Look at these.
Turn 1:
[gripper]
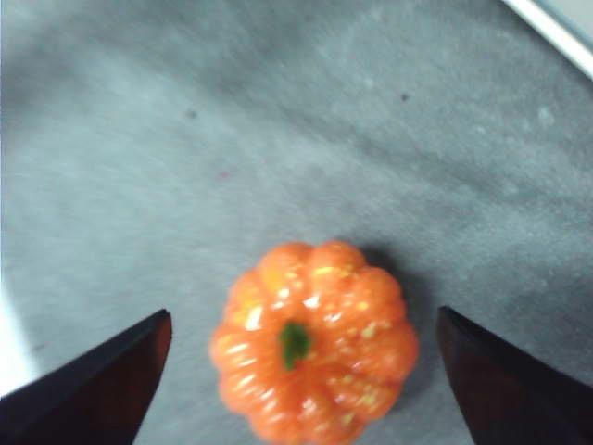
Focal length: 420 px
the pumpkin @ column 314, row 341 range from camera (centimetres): 15.5
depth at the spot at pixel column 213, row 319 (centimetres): 22.1
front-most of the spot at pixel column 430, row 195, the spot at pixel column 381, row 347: spot at pixel column 381, row 347
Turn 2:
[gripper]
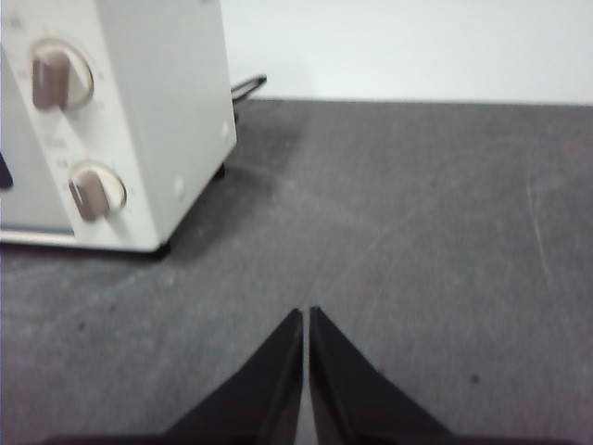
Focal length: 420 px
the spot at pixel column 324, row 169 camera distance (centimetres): 44.9
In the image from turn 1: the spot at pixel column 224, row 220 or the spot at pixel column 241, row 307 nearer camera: spot at pixel column 241, row 307
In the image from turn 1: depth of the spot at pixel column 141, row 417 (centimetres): 10.5
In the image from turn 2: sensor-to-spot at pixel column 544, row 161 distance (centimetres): 43.8
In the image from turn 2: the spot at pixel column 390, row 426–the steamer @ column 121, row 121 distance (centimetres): 24.7
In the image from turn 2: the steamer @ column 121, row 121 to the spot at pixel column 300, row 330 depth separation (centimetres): 15.0
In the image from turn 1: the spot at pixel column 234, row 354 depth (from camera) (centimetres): 16.0
